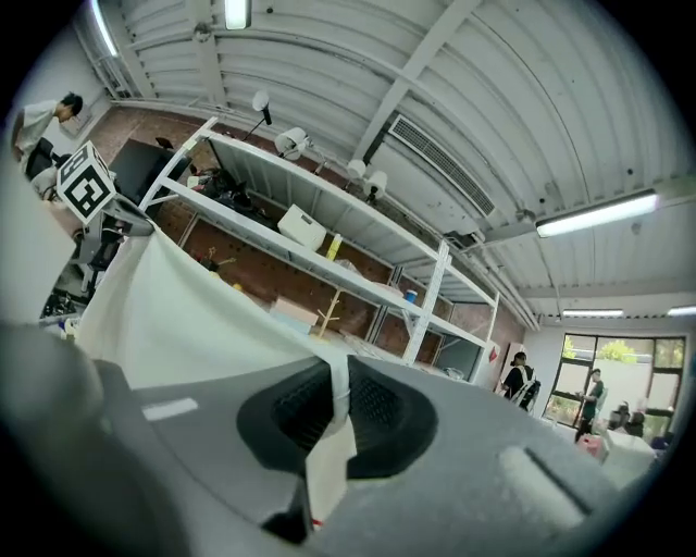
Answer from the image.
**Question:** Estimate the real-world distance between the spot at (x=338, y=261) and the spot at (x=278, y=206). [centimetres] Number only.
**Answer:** 85

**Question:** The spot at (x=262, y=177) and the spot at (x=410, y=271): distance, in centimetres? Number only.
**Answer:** 156

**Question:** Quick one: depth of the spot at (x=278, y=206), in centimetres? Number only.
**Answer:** 136

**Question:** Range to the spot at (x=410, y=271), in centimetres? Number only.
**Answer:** 161

